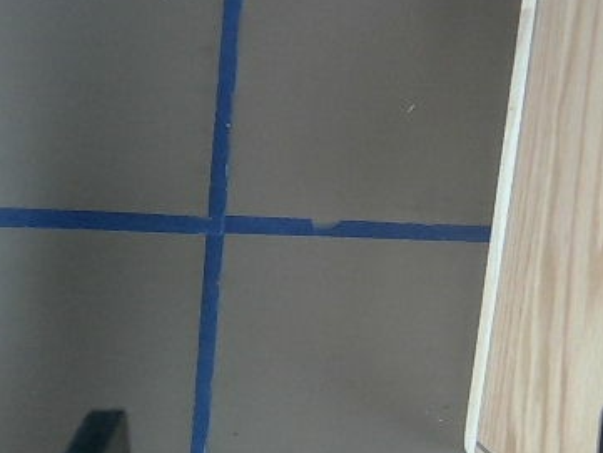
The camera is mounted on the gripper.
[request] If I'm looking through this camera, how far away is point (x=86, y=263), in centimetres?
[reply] ~41.3 centimetres.
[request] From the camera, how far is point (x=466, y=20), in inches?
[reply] ~17.3 inches.
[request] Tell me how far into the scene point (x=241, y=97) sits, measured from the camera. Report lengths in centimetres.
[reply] ~41.8 centimetres.
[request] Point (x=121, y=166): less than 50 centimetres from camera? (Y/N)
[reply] Y.
